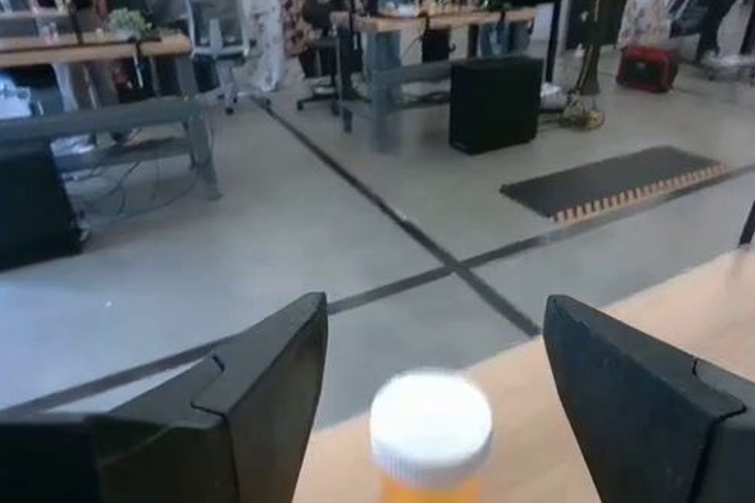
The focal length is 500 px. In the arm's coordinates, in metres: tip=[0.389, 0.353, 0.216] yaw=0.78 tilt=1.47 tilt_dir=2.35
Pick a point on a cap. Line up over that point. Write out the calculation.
Cap: pixel (430, 406)
Spot straight below the gripper: (445, 367)
Gap right in the image ≈ -0.004 m
Gap up in the image ≈ -0.011 m
Image right, in the arm's axes = (cos(yaw), sin(yaw)) = (cos(0.78), sin(0.78)) = (0.711, 0.703)
Image up, in the arm's axes = (-sin(yaw), cos(yaw)) = (-0.703, 0.711)
Move = gap right × image right + gap up × image up = -0.004 × (0.711, 0.703) + (-0.011) × (-0.703, 0.711) = (0.005, -0.011) m
New position = tip + move = (0.389, 0.353) + (0.005, -0.011) = (0.394, 0.342) m
Length of the move = √(0.005² + (-0.011)²) = 0.012 m
Lined up before the move (within 0.02 m)? 0.012 < 0.02, so yes
